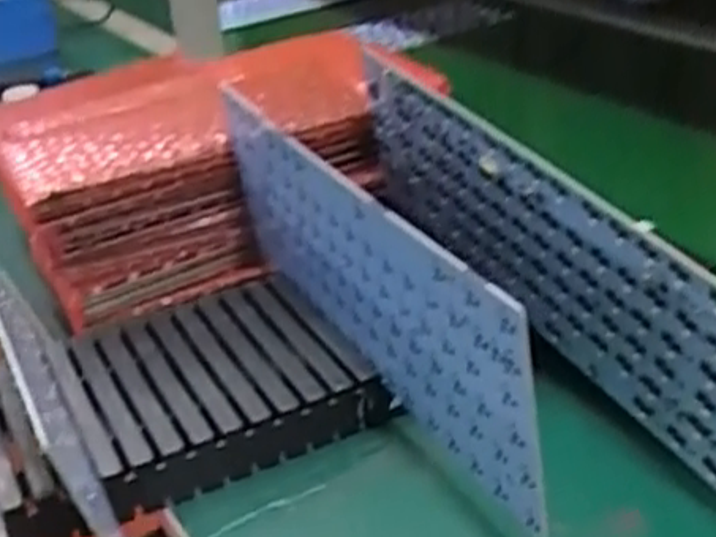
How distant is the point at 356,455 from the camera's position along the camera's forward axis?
1.757 ft

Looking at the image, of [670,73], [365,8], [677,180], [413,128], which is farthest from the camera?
[365,8]

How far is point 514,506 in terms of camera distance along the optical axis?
440mm

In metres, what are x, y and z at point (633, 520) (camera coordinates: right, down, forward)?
(0.127, 0.117, 0.477)

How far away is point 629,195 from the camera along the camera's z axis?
4.324ft

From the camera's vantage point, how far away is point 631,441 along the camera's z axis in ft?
1.665

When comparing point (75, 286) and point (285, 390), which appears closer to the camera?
point (285, 390)

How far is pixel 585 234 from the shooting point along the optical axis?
1.573ft

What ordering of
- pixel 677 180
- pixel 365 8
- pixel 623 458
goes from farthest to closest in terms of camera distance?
1. pixel 365 8
2. pixel 677 180
3. pixel 623 458

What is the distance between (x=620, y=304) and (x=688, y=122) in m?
0.814

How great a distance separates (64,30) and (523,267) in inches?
42.47

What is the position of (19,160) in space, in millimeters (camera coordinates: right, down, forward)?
(-214, -68, 647)

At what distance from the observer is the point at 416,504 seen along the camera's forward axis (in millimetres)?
501

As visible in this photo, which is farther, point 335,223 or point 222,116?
point 222,116

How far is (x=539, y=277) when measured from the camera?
1.800 ft

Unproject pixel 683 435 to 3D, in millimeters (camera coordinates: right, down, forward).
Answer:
(150, 77, 476)

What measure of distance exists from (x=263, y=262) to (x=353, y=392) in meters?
0.164

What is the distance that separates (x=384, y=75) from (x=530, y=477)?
0.290m

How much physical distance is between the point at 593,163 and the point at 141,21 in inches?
24.65

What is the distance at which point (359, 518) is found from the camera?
504 mm

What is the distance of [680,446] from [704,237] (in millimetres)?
935

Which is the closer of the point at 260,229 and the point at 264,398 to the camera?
the point at 264,398

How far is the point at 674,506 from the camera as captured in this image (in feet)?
1.567
